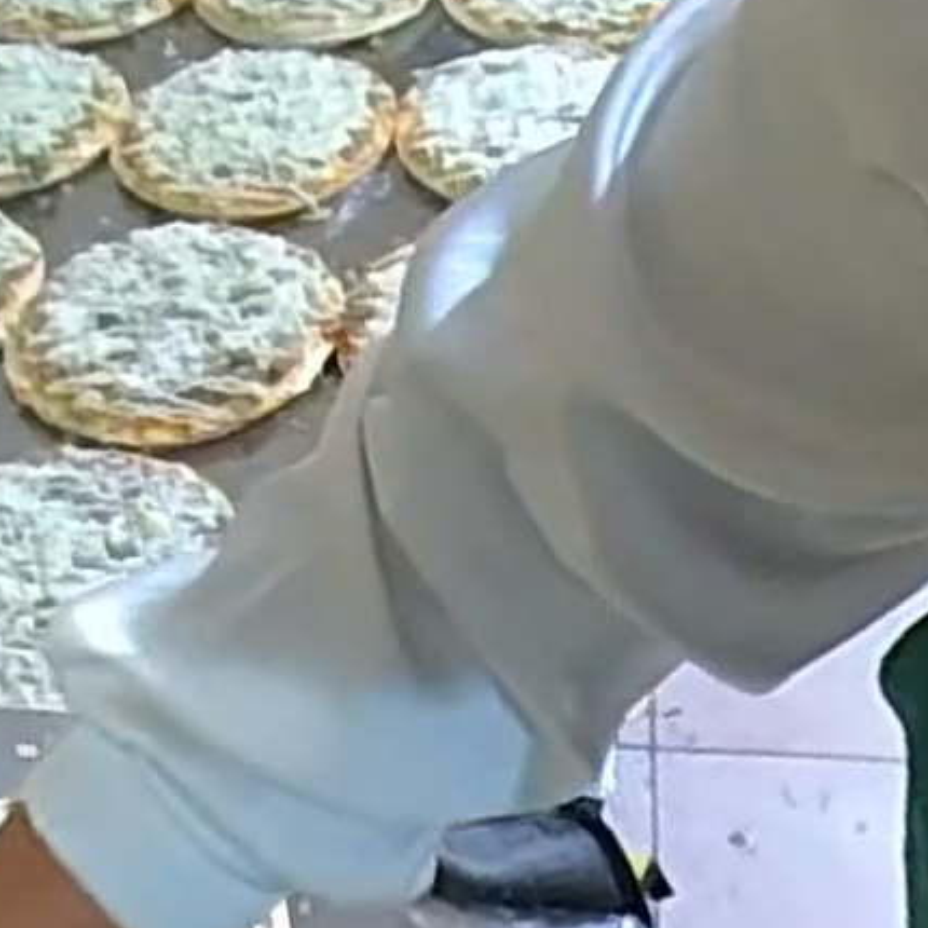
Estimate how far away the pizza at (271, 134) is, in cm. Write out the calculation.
Endpoints: (120, 136), (392, 141)
True span ≈ 20.6 cm
Span in pixels = √((392 − 120)² + (141 − 136)²) = 272 px
Focal length ≈ 1610 px
Depth = focal length × true span ÷ span in pixels = 1610 × 20.6 ÷ 272 = 121.9 cm
